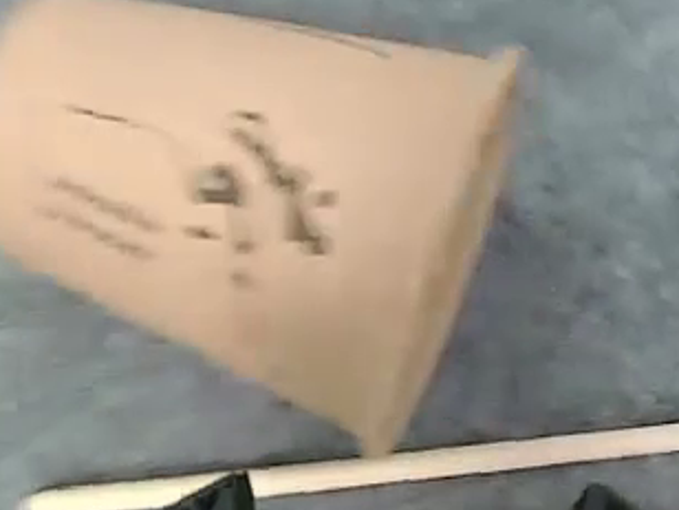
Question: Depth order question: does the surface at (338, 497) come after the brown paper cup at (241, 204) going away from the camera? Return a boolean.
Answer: true

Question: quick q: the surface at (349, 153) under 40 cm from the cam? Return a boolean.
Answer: true

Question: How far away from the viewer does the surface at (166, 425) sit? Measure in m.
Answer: I'd estimate 0.209 m.

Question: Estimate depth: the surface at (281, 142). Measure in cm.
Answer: It's about 16.4 cm away.

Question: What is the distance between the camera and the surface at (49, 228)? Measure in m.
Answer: Around 0.180 m.

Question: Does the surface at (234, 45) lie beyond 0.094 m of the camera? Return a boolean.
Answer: true

